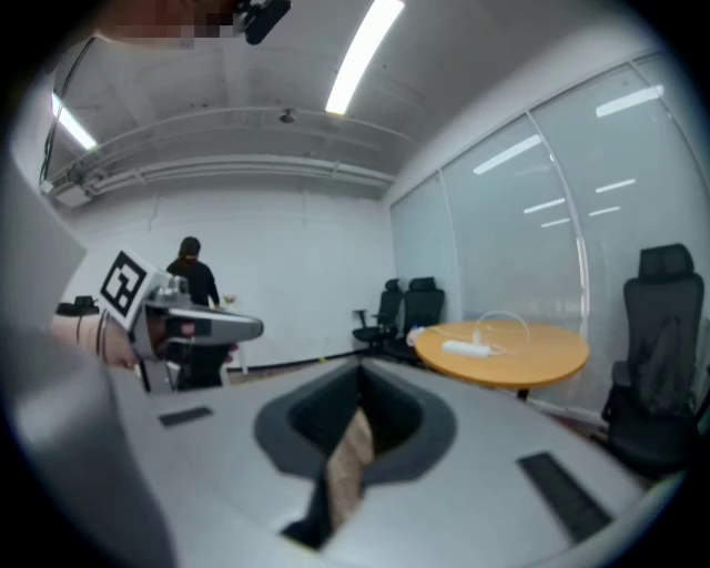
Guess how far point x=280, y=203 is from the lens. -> Approximately 7.2 feet.
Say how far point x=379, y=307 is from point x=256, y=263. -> 6.2 feet
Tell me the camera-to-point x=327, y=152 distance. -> The depth is 7.7 feet.
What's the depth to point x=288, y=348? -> 7.0 feet or so.
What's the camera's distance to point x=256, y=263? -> It's 6.7 feet away.
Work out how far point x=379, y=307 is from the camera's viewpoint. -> Maybe 8.4 feet.
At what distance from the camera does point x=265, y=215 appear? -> 6.9 feet from the camera.
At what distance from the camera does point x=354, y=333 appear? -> Looks like 7.4 feet.
